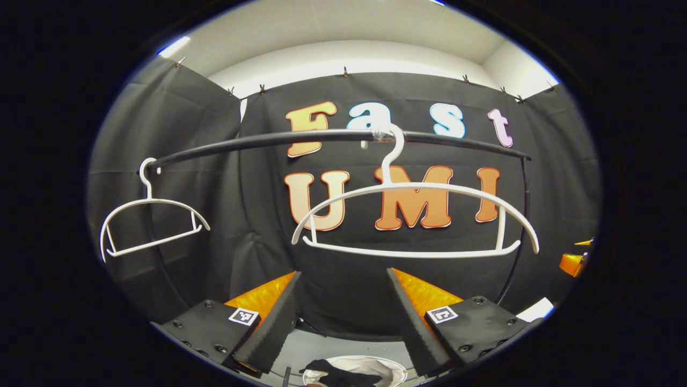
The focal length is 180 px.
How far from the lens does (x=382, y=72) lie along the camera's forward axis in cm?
70.7

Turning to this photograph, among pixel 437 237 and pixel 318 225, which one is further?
pixel 318 225

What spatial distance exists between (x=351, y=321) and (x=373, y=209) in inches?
35.96

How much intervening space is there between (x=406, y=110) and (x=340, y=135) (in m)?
0.702

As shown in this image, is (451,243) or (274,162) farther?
(274,162)

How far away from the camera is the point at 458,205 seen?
67.2cm

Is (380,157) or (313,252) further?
(313,252)

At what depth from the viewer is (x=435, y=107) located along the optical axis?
0.667 meters

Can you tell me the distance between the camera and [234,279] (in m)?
0.706

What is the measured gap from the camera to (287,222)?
0.920 meters

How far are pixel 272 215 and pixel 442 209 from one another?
900 mm

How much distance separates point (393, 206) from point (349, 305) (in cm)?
75.8

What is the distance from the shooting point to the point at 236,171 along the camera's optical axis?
35.97 inches

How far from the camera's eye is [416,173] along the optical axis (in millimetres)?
700

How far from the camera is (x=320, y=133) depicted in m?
0.203

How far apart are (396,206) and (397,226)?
100 mm

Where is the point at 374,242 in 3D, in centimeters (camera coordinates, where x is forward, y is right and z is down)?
(77.0, 14.9, 25.2)

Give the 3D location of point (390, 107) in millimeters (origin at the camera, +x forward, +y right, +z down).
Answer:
(718, 235, -491)

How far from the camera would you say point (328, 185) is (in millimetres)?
810

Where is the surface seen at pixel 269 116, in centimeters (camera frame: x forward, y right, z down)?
(87.1, -44.5, -54.3)

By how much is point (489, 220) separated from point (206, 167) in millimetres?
1513
